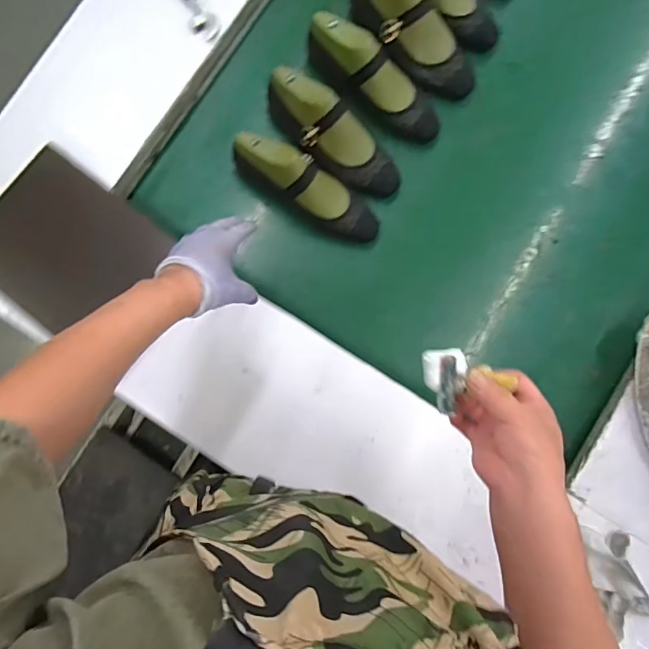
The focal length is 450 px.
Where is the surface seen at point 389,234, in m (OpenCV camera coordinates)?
(0.105, -0.149, 0.792)

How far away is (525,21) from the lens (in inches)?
35.40

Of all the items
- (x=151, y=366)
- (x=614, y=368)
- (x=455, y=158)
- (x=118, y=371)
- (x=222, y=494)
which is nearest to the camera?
(x=118, y=371)

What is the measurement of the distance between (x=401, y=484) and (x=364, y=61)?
2.156ft

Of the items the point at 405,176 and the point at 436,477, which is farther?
the point at 405,176

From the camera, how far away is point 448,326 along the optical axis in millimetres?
839

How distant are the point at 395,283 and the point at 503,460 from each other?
437 millimetres

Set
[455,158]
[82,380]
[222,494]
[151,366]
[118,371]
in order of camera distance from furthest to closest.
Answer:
[455,158] → [151,366] → [222,494] → [118,371] → [82,380]

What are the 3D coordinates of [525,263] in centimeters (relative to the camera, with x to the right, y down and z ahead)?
(36.0, -10.6, 86.8)

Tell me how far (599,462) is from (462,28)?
2.389 ft

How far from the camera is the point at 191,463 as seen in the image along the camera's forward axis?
1.07m

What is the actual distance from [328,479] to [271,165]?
49.2cm

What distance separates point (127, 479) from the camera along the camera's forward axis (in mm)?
1072

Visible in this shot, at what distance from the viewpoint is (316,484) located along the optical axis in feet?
2.17

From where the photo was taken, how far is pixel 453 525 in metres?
0.66

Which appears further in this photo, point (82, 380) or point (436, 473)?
point (436, 473)

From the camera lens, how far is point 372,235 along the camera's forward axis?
0.78m

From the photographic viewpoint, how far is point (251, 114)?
81.1 centimetres

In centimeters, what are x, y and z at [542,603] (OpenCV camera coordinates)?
(18.2, 23.7, 38.0)

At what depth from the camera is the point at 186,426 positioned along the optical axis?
0.66m

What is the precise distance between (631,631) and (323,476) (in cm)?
46.1

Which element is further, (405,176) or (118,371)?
(405,176)

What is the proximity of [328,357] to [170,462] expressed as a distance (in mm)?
714
